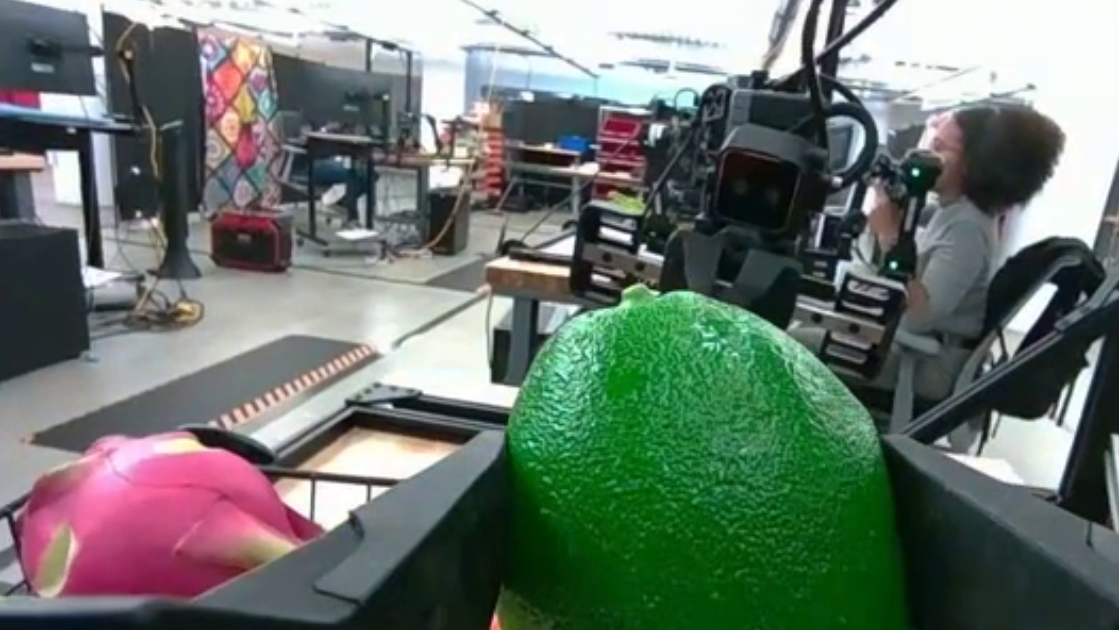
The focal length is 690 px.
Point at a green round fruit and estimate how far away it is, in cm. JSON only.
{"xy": [705, 609], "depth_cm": 8.2}
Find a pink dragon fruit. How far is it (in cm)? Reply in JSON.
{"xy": [156, 516], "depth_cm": 27.2}
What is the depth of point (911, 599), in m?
0.093
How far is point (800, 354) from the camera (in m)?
0.104
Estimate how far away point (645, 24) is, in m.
5.110
